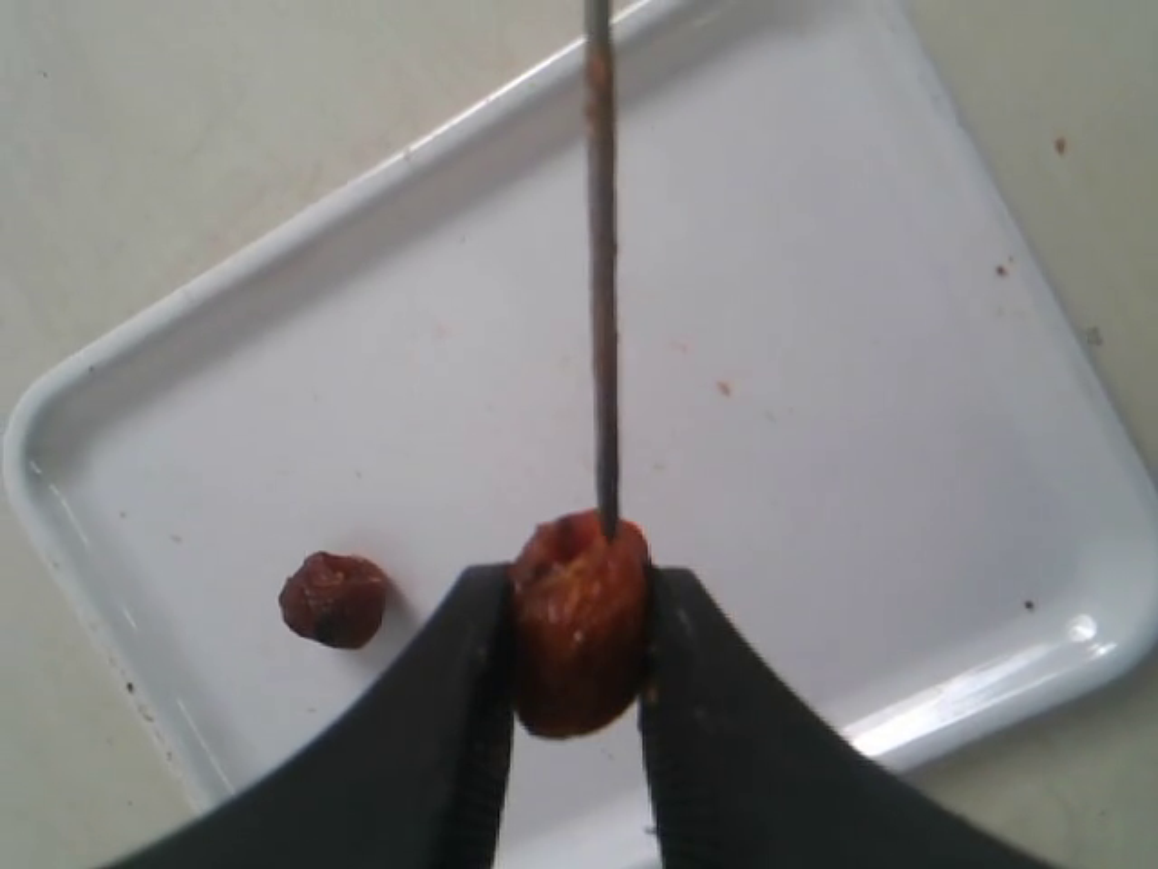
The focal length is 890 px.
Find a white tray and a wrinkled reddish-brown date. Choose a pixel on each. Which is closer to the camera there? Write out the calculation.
White tray: at (874, 439), depth ≈ 21.9 cm
Wrinkled reddish-brown date: at (581, 583), depth ≈ 10.8 cm
Comparison: 10.8 < 21.9
Closer to the camera: wrinkled reddish-brown date
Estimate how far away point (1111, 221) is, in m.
0.207
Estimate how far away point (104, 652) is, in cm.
25.6
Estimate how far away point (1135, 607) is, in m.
0.213
